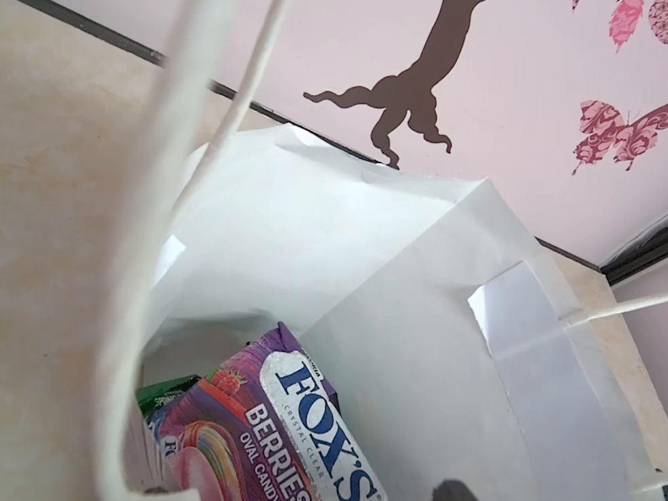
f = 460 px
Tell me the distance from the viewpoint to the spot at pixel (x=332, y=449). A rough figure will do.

~23 cm.

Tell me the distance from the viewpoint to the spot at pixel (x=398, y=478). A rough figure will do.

~28 cm.

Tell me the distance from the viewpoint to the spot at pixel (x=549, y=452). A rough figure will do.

~21 cm.

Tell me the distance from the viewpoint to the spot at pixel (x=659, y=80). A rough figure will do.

~68 cm.

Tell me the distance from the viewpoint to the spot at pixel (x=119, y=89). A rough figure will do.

~48 cm.

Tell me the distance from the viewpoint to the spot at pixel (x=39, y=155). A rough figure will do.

~39 cm.

